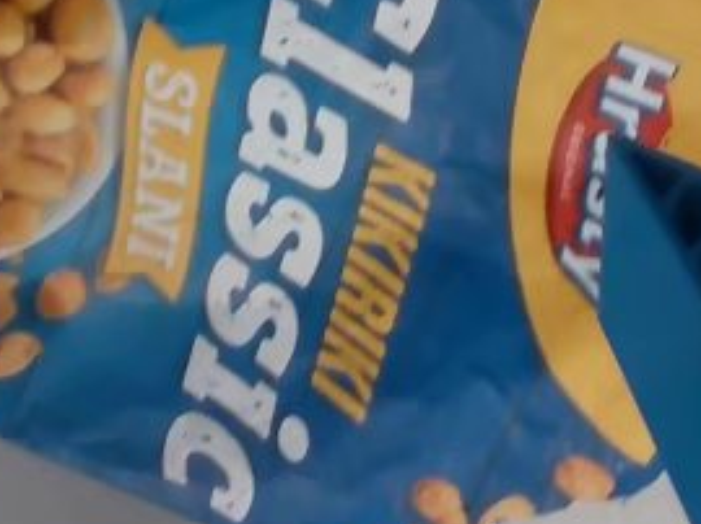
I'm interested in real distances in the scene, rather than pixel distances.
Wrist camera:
The segment joining point x=515, y=97 and point x=354, y=177 has a length of 1.3 in.
distance from point x=556, y=175 to point x=577, y=237 is roughly 0.5 in
distance from point x=45, y=442 to point x=541, y=60 is roughly 4.9 in
The z-distance from the camera to point x=515, y=97 is 10.7 in.
The depth at point x=45, y=442 is 12.3 in.
The camera is separated from point x=354, y=177 by 11.2 in.
Point x=541, y=60 appears at a camera distance of 10.6 in.
